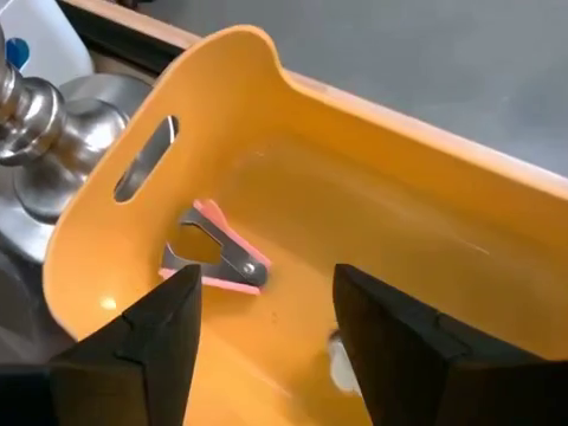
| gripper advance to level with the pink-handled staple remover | 7.7 cm |
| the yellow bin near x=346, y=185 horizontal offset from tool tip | Right 4.7 cm |
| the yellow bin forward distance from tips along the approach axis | 10.1 cm |
